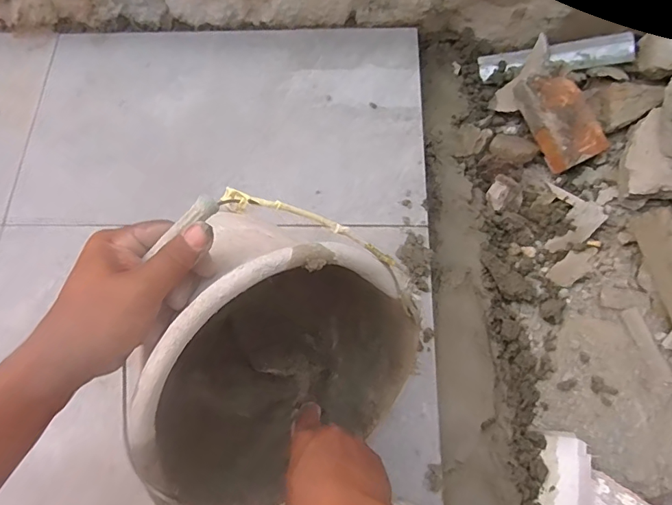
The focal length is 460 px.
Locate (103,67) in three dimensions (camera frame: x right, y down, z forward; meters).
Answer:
(-0.373, -0.296, 0.736)

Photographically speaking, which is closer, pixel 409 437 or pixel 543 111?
pixel 409 437

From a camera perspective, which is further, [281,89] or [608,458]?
[281,89]

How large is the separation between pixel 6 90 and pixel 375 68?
589 mm

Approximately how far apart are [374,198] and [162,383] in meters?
0.412

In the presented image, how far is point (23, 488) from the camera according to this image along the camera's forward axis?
1.726 ft

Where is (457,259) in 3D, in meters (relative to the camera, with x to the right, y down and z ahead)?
(0.175, 0.009, 0.664)

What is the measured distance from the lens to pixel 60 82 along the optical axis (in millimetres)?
728

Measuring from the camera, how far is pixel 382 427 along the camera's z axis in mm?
534

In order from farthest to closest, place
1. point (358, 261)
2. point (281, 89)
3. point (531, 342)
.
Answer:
point (281, 89), point (531, 342), point (358, 261)

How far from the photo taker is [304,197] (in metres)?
0.639

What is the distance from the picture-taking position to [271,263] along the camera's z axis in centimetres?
31.0

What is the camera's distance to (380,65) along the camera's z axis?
0.723 m

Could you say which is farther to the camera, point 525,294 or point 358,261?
point 525,294

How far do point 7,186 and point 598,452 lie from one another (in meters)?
0.868

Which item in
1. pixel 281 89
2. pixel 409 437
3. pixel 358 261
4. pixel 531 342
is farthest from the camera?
pixel 281 89

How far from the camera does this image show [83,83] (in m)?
0.722

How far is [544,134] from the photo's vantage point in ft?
2.227

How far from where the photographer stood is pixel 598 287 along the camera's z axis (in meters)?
0.618

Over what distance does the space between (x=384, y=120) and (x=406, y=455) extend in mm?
458

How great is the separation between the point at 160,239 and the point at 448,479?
17.51 inches

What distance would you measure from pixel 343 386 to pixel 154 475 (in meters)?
0.229

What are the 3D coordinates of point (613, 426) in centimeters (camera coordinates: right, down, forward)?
(33.8, 21.2, 56.0)
